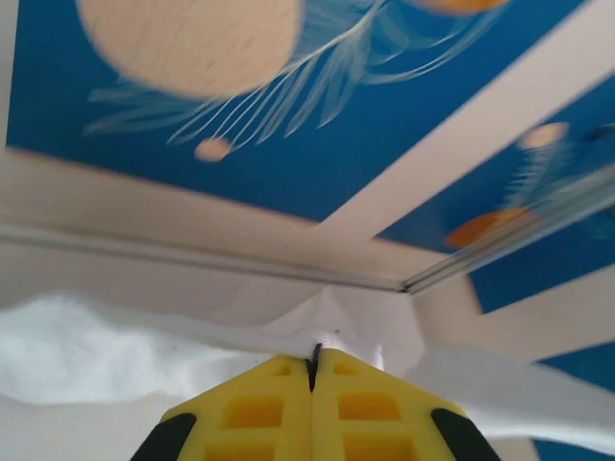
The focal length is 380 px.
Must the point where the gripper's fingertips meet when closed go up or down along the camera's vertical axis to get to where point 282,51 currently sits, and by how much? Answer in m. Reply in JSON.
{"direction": "up", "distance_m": 0.199}

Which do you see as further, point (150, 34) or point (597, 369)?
point (597, 369)

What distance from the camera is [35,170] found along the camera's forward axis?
16.42 inches

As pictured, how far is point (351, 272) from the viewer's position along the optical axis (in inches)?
32.21

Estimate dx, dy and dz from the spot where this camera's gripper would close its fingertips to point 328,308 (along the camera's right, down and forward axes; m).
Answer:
(0.037, 0.115, 0.627)

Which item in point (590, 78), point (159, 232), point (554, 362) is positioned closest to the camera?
point (590, 78)

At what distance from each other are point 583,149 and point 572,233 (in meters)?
0.194

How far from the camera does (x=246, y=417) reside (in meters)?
0.072

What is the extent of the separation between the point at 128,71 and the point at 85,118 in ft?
0.250

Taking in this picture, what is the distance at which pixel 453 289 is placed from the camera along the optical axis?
0.864 metres

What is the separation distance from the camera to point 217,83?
362mm

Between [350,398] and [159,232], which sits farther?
[159,232]

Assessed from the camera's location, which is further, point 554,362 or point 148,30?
point 554,362

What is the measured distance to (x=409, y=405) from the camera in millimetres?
64

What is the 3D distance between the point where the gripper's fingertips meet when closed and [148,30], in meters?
0.321

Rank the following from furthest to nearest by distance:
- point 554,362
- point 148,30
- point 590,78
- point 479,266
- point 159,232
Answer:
1. point 479,266
2. point 554,362
3. point 159,232
4. point 590,78
5. point 148,30

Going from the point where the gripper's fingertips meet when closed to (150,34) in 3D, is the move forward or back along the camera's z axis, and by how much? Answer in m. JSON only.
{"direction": "forward", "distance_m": 0.217}

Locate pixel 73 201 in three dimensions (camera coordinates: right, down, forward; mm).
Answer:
(-294, -36, 470)

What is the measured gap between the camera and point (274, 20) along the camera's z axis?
31.9cm

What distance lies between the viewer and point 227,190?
50.6 cm

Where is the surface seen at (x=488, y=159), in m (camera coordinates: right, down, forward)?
(0.263, -0.102, 0.547)

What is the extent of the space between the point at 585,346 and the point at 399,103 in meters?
0.560

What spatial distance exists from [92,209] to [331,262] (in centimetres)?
43.3

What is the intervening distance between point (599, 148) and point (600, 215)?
0.152m

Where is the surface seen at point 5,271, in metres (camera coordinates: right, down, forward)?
(-0.356, 0.049, 0.440)

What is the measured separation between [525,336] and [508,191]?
0.296 metres

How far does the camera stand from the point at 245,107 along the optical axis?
39.3 cm
